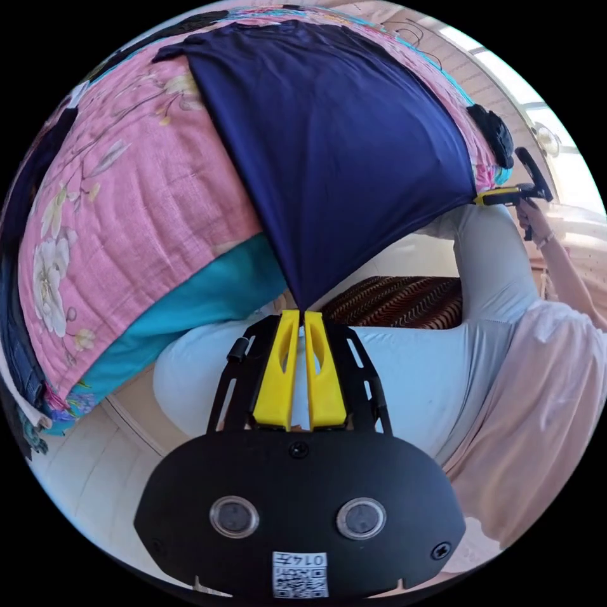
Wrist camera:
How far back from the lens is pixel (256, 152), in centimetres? Roughly 10.5 centimetres
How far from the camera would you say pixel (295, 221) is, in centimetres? Roughly 12.8 centimetres
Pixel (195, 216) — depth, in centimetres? Roughly 10.5 centimetres
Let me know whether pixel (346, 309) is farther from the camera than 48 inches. No
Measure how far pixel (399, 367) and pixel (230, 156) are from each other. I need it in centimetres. Roughly 23.0 centimetres
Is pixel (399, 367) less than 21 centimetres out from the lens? Yes
